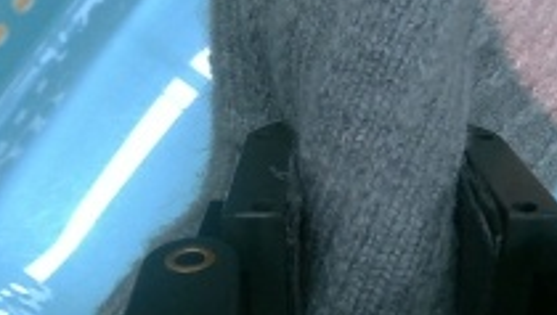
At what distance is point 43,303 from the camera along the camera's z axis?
0.696 ft

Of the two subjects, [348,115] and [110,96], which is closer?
[348,115]

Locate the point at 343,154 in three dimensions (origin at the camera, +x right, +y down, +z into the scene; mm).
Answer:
(9, 0, 82)

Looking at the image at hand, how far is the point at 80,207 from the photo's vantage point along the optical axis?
0.217m

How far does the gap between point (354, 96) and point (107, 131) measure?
156mm

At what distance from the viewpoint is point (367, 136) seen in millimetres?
82

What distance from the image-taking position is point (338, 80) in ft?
0.278

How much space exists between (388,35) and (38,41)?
0.571 feet

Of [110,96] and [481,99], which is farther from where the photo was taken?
[110,96]

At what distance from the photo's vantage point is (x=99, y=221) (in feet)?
0.707

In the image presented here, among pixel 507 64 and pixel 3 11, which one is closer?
pixel 507 64

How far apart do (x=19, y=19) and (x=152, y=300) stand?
0.175m

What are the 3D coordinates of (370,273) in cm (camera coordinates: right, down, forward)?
(1.3, 1.6, 7.9)

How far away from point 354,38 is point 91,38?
16.5 centimetres

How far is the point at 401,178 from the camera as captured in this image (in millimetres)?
80

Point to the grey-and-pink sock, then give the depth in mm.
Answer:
[393, 86], 83 mm

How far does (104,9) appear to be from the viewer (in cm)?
22.7

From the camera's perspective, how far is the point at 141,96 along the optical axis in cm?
22.2
